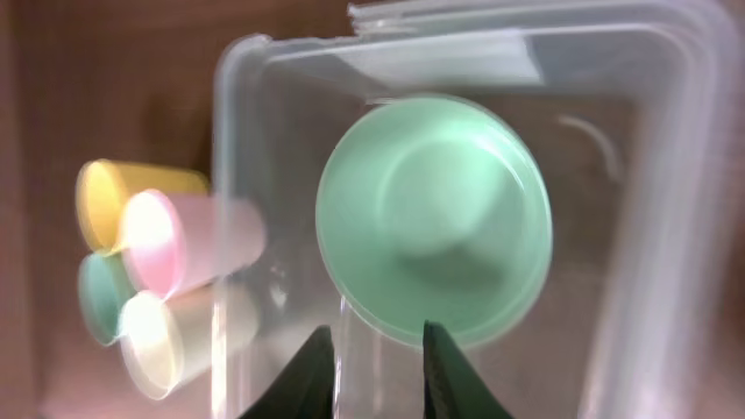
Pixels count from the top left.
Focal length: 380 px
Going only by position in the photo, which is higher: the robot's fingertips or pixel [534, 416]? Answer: The robot's fingertips.
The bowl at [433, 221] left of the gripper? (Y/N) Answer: N.
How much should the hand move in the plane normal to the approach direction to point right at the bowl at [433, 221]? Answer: 36 millimetres right and 26 millimetres down.
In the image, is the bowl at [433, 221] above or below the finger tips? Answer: Above.
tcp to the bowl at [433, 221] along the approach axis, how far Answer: Roughly 123 millimetres.
